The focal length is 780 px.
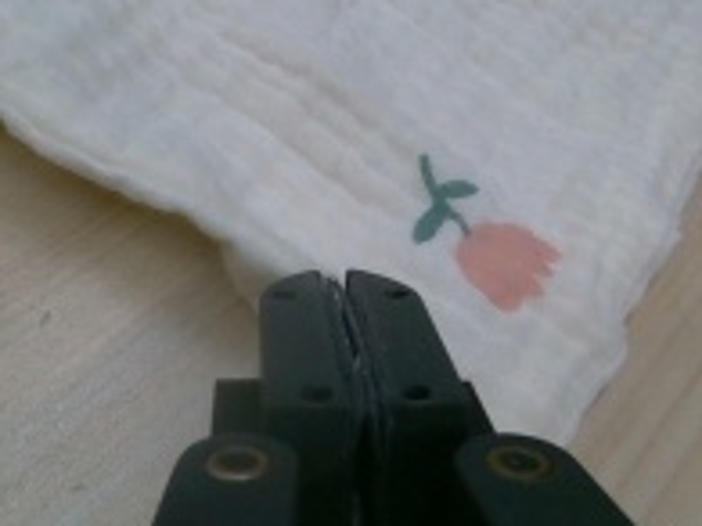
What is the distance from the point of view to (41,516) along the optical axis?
10.1cm

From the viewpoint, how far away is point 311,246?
0.119 metres

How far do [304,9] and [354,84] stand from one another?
0.025 meters

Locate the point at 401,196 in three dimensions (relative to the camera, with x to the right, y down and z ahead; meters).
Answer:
(0.008, -0.011, 0.137)

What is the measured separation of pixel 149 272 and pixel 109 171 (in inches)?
0.60

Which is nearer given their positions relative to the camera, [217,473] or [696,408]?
[217,473]

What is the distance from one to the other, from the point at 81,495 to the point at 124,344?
0.024 m

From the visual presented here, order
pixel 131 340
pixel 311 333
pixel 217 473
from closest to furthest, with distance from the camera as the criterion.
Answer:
pixel 217 473
pixel 311 333
pixel 131 340

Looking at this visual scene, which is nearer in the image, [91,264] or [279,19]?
[91,264]

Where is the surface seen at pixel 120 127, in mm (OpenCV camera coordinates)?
(-35, -21, 117)

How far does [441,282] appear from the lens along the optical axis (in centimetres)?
12.6

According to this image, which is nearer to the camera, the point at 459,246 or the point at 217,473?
the point at 217,473

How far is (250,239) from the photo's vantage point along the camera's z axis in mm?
111

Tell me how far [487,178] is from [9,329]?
8.7 cm

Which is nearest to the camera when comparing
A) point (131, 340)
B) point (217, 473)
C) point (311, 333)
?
point (217, 473)

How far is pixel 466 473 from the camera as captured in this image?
6.9 centimetres

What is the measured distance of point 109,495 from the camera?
10.6 cm

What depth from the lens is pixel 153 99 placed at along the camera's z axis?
0.417 feet

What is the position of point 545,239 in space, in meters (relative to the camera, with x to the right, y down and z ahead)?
(0.033, -0.004, 0.140)

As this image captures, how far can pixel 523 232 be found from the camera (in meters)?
0.139

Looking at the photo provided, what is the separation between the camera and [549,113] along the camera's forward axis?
6.64 inches

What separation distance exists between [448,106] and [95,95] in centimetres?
7.1

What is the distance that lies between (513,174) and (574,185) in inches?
0.50
